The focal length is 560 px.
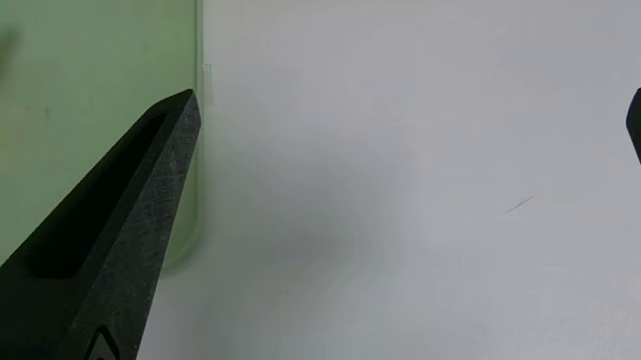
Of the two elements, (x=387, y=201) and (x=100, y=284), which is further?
(x=387, y=201)

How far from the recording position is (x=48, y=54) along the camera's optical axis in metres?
0.40

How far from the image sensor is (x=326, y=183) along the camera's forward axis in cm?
36.3

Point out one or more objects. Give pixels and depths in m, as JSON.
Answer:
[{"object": "tray", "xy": [91, 68], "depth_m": 0.399}, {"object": "table", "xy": [454, 103], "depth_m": 0.369}]

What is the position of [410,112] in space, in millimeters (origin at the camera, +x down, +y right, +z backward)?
(-45, 60, -371)

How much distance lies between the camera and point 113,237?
84 mm

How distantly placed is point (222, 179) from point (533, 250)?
0.20 meters

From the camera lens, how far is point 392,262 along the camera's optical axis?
0.35m

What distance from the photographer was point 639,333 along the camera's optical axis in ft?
1.05

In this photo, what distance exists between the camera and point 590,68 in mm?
368

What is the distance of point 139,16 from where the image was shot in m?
0.41

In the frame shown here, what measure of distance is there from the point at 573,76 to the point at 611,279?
13.5cm

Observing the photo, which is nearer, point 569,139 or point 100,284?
point 100,284

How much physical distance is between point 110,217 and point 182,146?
0.03 m

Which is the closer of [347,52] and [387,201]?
[387,201]

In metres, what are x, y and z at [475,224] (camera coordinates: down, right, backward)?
(0.027, 0.097, -0.347)

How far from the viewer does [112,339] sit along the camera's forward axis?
3.25 inches

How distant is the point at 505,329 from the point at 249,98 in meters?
0.22
